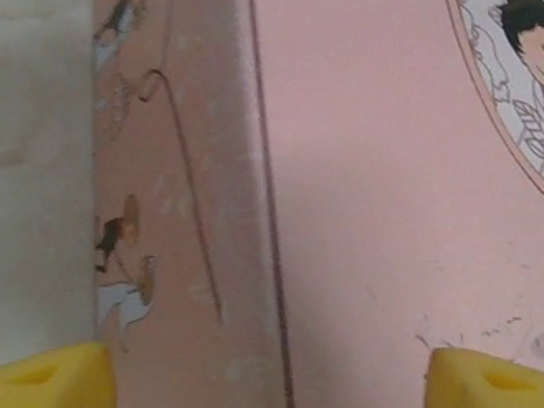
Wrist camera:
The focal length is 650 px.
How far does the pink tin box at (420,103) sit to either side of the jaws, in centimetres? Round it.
Right by 3 centimetres.
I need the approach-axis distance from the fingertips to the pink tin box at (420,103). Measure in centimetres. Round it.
6 centimetres.
